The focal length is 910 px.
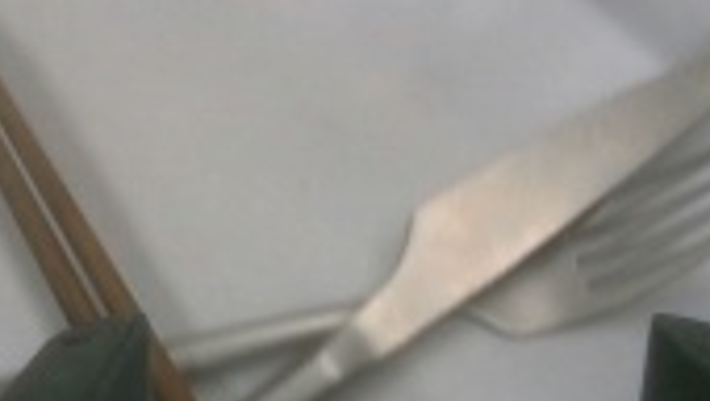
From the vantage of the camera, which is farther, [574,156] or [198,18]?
[198,18]

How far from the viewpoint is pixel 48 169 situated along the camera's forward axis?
20.2 cm

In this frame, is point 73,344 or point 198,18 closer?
point 73,344

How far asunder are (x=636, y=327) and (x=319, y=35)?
0.102 m

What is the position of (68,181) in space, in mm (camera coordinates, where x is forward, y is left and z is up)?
(203, 64, 4)

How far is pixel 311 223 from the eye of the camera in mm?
201

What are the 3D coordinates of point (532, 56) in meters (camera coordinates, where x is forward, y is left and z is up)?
(0.228, -0.043, 0.034)

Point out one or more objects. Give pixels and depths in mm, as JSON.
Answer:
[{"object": "steel knife", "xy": [474, 261], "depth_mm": 188}, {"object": "brown wooden chopsticks", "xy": [89, 240], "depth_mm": 193}]

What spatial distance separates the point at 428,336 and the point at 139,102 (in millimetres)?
88

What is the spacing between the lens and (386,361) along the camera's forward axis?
18.4 cm

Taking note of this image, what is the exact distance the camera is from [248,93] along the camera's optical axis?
0.715 feet

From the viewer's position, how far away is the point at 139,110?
214 mm

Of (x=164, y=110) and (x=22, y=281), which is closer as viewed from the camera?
(x=22, y=281)

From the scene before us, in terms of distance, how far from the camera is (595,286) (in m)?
0.192

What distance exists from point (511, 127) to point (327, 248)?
0.053 m

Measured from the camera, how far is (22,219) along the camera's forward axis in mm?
195

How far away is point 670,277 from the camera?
0.196 meters

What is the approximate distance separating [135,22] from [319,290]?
8.5 centimetres
